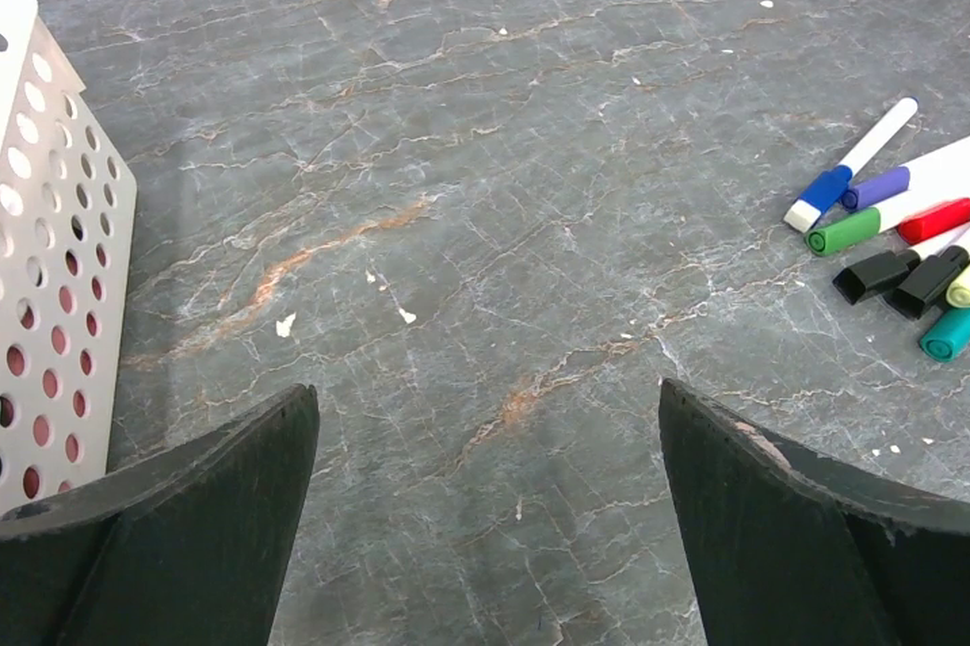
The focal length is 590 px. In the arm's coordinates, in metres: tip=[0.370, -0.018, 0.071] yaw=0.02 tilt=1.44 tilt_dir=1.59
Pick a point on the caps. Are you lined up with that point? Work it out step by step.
Caps: pixel (847, 234)
Spot straight below the gripper: (491, 471)
Error right in the picture ≈ 0.150 m
Error up in the picture ≈ 0.095 m
Picture right, in the arm's axes = (cos(yaw), sin(yaw)) = (cos(0.02), sin(0.02)) = (1.000, 0.020)
Picture up, in the arm's axes = (-sin(yaw), cos(yaw)) = (-0.020, 1.000)
Move = error right × picture right + error up × picture up = 0.150 × (1.000, 0.020) + 0.095 × (-0.020, 1.000) = (0.148, 0.098) m
New position = tip + move = (0.370, -0.018) + (0.148, 0.098) = (0.518, 0.080) m
Distance to move = √(0.148² + 0.098²) = 0.178 m
Lined up (within 0.02 m)? 0.178 ≥ 0.02, so no
